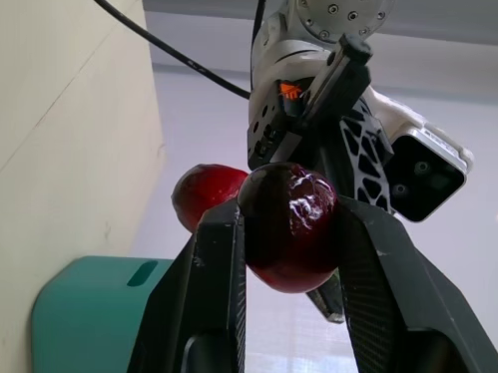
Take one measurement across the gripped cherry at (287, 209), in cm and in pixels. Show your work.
Real size ~ 3.2 cm
Endpoints: (287, 163), (287, 292)
Apparent size = 292 - 163 = 129 px
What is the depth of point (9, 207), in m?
0.39
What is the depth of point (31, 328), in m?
0.44
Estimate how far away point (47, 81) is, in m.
0.43
